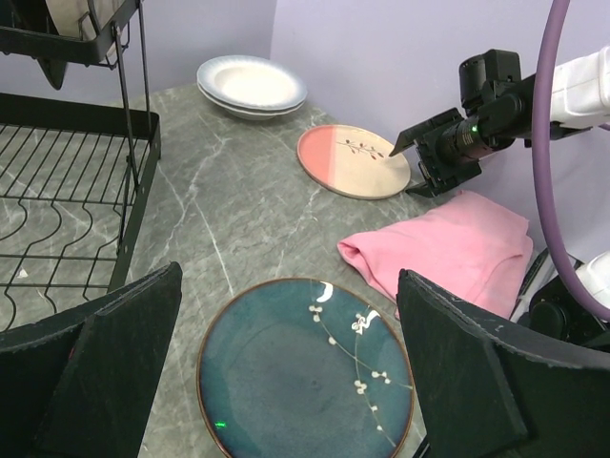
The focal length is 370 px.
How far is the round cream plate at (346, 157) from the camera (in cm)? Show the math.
Real size ≈ 20.8 cm
Edge pixels: (298, 144), (409, 180)
Apparent size = √((409 - 298)² + (180 - 144)²) = 117 px
Distance from the camera = focal length · real size / apparent size = 370 · 20.8 / 117 = 65.8 cm
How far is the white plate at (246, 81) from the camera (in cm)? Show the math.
Real size ≈ 20.5 cm
Edge pixels: (198, 79), (304, 86)
Apparent size = √((304 - 198)² + (86 - 79)²) = 106 px
Distance from the camera = focal length · real size / apparent size = 370 · 20.5 / 106 = 71.6 cm
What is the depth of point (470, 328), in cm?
8.7
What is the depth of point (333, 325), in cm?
42.1
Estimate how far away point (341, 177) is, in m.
0.63
